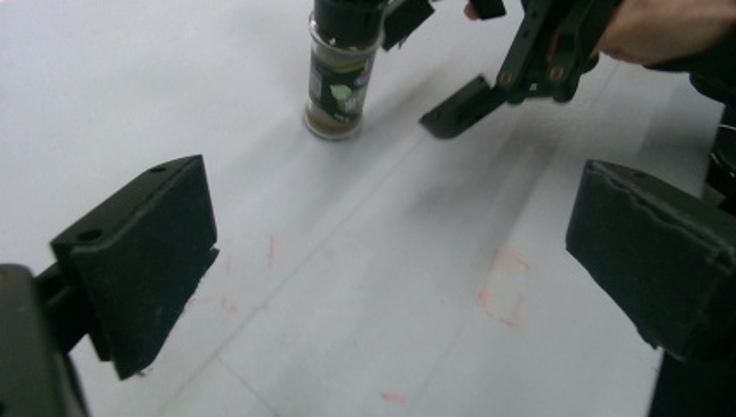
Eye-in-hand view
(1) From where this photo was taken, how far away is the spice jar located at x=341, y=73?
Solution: ~8.4 inches
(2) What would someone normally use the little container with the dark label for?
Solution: It is normally used for storing and sprinkling seasoning.
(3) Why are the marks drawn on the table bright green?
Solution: The marks on the table are actually a faint reddish-pink, not green.
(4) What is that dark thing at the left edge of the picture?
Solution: It is a black gripper finger with a thick, blocky pad.
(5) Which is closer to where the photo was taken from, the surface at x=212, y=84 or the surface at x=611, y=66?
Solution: the surface at x=212, y=84
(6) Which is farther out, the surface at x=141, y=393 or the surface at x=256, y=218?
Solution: the surface at x=256, y=218
